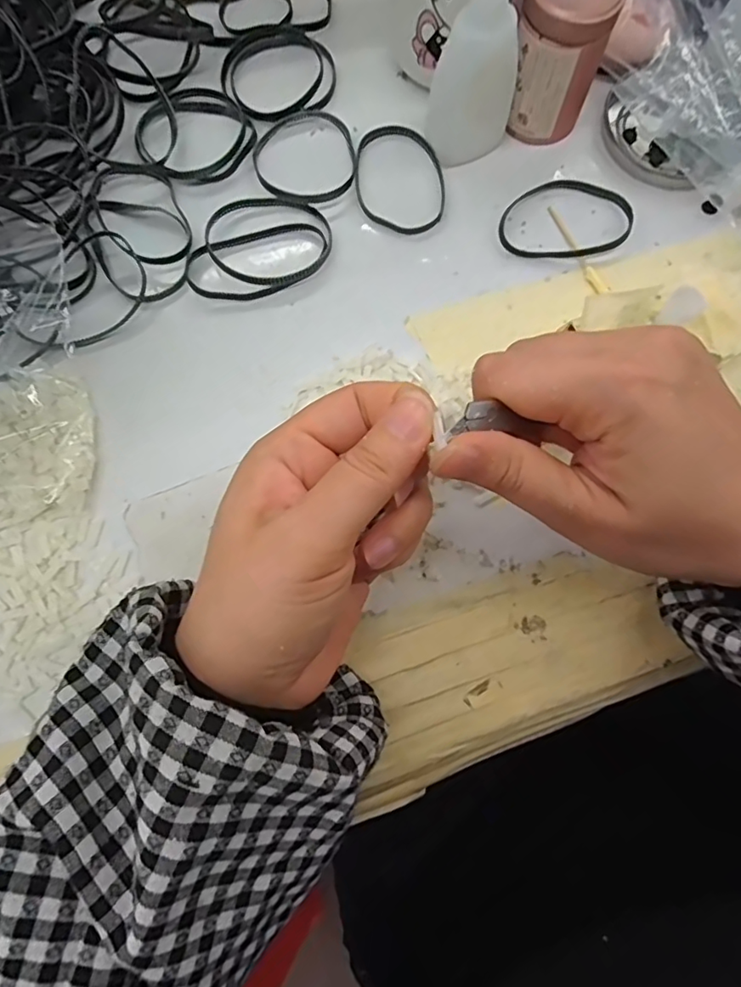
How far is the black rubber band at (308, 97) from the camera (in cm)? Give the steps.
Edge pixels: (220, 75), (335, 75)
Physical size ≈ 6.6 cm
Size in pixels = 335 - 220 = 115 px
Focal length ≈ 540 px
Depth = focal length × physical size / size in pixels = 540 × 6.6 / 115 = 31.0 cm
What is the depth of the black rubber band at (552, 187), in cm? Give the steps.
Edge pixels: (498, 223), (634, 222)
Physical size ≈ 7.2 cm
Size in pixels = √((634 - 498)² + (223 - 222)²) = 136 px
Depth = focal length × physical size / size in pixels = 540 × 7.2 / 136 = 28.6 cm
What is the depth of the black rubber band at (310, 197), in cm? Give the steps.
Edge pixels: (252, 157), (356, 157)
Physical size ≈ 5.7 cm
Size in pixels = 356 - 252 = 104 px
Depth = focal length × physical size / size in pixels = 540 × 5.7 / 104 = 29.6 cm
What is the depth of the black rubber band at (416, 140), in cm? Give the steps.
Edge pixels: (400, 125), (400, 234)
Physical size ≈ 5.9 cm
Size in pixels = 234 - 125 = 109 px
Depth = focal length × physical size / size in pixels = 540 × 5.9 / 109 = 29.2 cm
